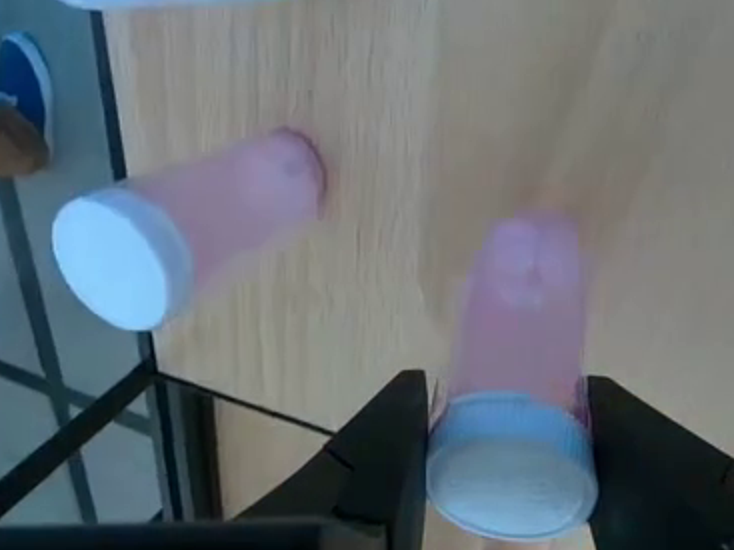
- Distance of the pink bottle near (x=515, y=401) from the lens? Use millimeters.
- That's 88 mm.
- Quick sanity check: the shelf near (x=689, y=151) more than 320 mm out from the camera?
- No
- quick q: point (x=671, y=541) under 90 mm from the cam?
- Yes
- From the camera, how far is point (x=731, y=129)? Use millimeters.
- 122 mm.
